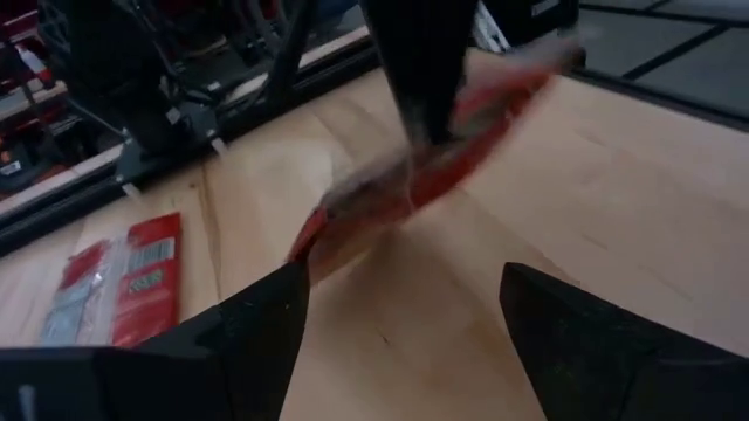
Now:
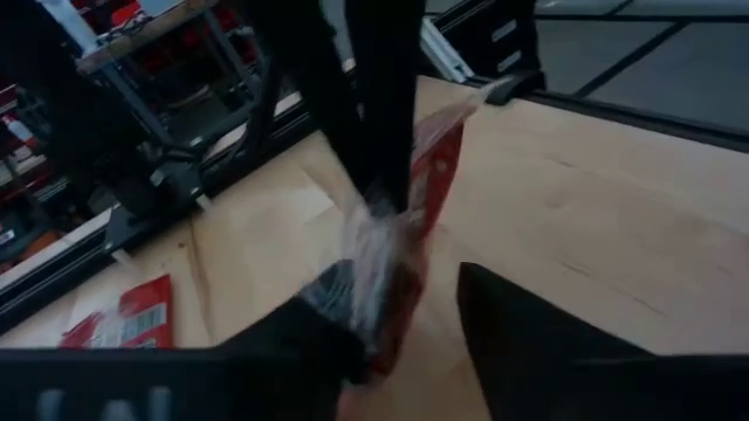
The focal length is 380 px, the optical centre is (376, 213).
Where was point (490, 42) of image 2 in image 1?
[530, 16]
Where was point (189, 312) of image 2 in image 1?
[196, 250]
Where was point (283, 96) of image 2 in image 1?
[310, 48]
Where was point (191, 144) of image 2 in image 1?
[209, 88]
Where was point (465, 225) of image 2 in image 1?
[488, 192]
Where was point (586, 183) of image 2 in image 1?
[620, 163]
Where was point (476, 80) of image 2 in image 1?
[512, 51]
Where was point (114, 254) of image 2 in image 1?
[124, 187]
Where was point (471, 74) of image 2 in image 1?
[506, 45]
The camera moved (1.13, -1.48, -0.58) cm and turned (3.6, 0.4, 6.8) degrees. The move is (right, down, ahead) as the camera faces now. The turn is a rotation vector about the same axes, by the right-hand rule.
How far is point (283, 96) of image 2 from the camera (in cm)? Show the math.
In image 1: (310, 48)
Lens distortion: small
With the camera's turn undone = (310, 48) rotated by (-3.6, -0.4, -6.8) degrees = (292, 84)
Disparity in y = 84 − 96 = -12 px
Pixels from centre = 84 − 213 = -129 px
Depth = (focal length × move down − pixels from centre × move ahead) ÷ disparity = (380 × (-1.48) − (-129) × (-0.58)) ÷ (-12) = (-562.4 − 74.82) ÷ (-12) = -637.22 ÷ (-12) = 53.1 cm
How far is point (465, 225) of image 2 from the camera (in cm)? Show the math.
In image 1: (488, 192)
Lens distortion: small
With the camera's turn undone = (488, 192) rotated by (-3.6, -0.4, -6.8) degrees = (483, 203)
Disparity in y = 203 − 225 = -22 px
Pixels from centre = 203 − 213 = -10 px
Depth = (focal length × move down − pixels from centre × move ahead) ÷ disparity = (380 × (-1.48) − (-10) × (-0.58)) ÷ (-22) = (-562.4 − 5.8) ÷ (-22) = -568.2 ÷ (-22) = 25.8 cm
